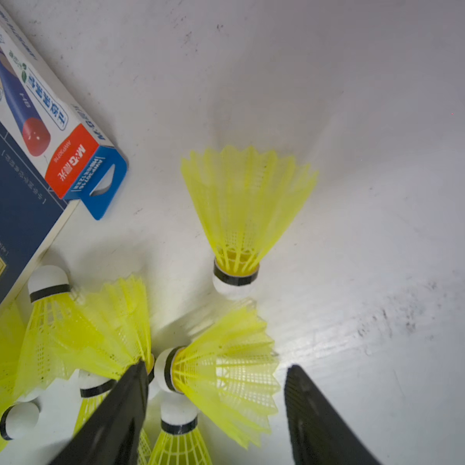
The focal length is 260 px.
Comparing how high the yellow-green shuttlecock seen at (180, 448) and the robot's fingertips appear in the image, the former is lower.
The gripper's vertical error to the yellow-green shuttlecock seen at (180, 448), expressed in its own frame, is 4.5 inches down.
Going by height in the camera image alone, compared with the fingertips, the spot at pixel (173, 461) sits lower.
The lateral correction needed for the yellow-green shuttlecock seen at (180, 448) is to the left.
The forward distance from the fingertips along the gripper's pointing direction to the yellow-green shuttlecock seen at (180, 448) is 1.3 inches.
